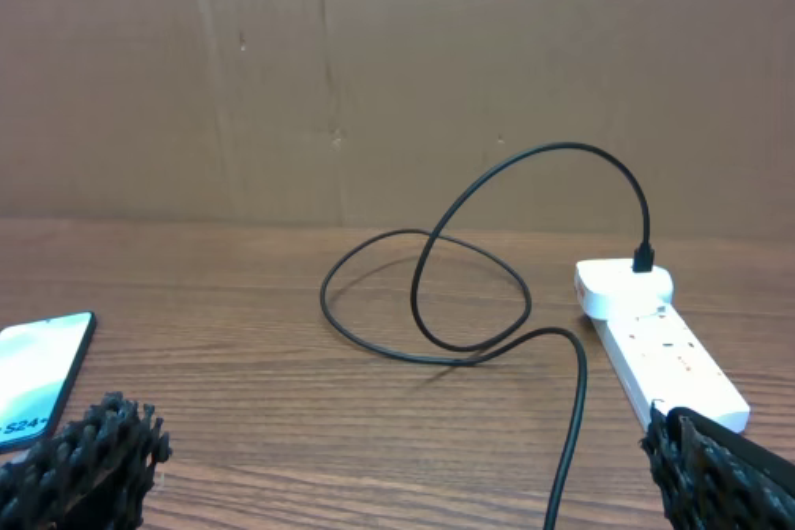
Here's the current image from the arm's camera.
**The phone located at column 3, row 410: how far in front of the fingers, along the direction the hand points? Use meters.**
0.20 m.

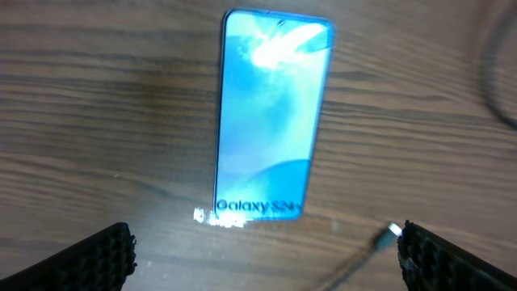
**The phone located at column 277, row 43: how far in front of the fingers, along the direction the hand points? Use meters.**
0.12 m.

